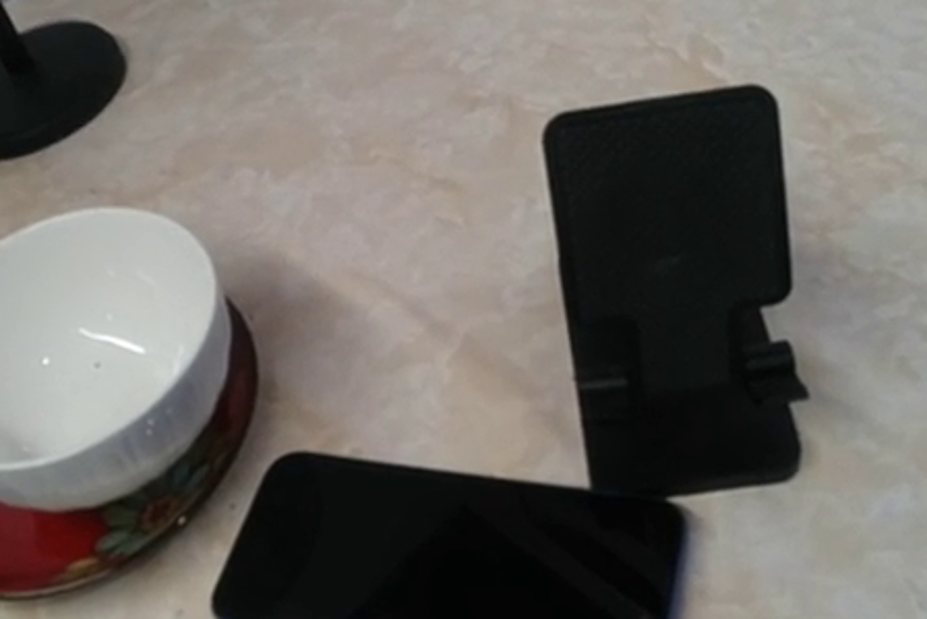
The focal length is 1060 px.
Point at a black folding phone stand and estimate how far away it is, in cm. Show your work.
Position in the image: (669, 187)
Edge pixels: (566, 308), (788, 280)
Size in the image = √((788 - 566)² + (308 - 280)²) = 224 px
Actual size ≈ 6.8 cm
Distance = focal length × actual size / size in the image = 1060 × 6.8 / 224 = 32.2 cm
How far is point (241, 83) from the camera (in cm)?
55.7
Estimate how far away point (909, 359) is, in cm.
34.5
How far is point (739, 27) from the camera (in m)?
0.493
